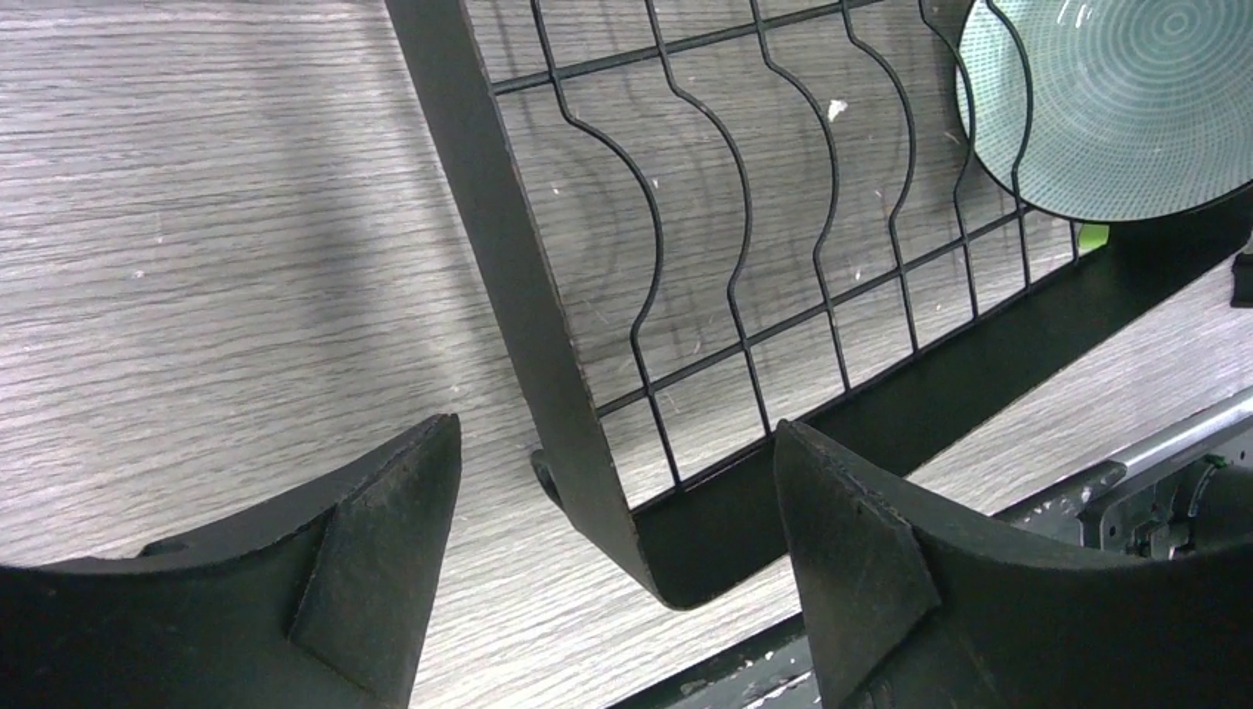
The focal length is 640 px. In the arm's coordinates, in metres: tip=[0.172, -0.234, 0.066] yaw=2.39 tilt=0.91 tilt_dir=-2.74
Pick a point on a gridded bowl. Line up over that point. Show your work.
Gridded bowl: at (1137, 154)
Going straight down, the gripper lands at: (534, 406)
Error right in the image ≈ 0.208 m
Error up in the image ≈ 0.086 m
Image right, in the arm's axes = (cos(yaw), sin(yaw)) = (cos(2.39), sin(2.39)) = (-0.731, 0.683)
Image up, in the arm's axes = (-sin(yaw), cos(yaw)) = (-0.683, -0.731)
Move = error right × image right + error up × image up = 0.208 × (-0.731, 0.683) + 0.086 × (-0.683, -0.731) = (-0.211, 0.079) m
Target = tip + move = (0.172, -0.234) + (-0.211, 0.079) = (-0.039, -0.155) m
Distance to move = √((-0.211)² + 0.079²) = 0.225 m
Lined up already (within 0.02 m)? 0.225 ≥ 0.02, so no
